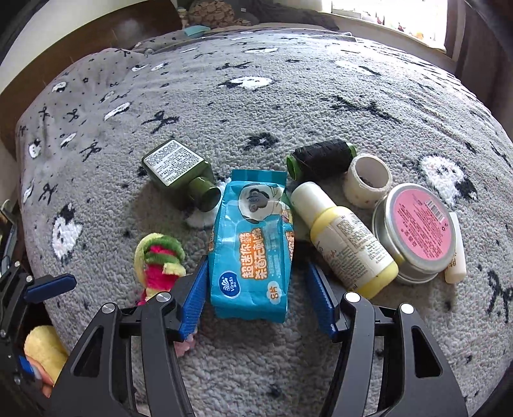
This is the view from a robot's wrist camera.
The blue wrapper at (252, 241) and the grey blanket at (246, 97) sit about 212mm from each other.
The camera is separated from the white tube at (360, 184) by 113mm.
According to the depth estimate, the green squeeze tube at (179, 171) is 135mm from the camera.
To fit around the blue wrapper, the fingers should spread 47mm.
